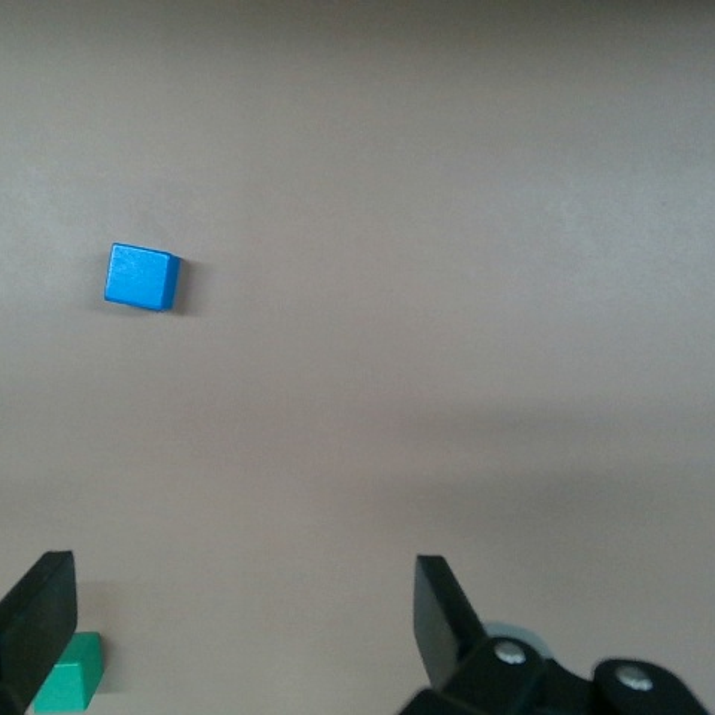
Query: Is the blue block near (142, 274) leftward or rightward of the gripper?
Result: Left.
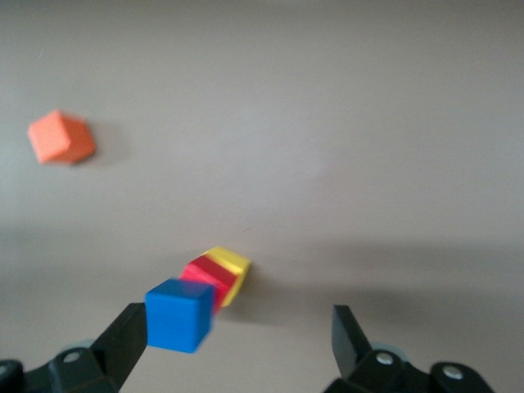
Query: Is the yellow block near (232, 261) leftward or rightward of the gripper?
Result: Left.
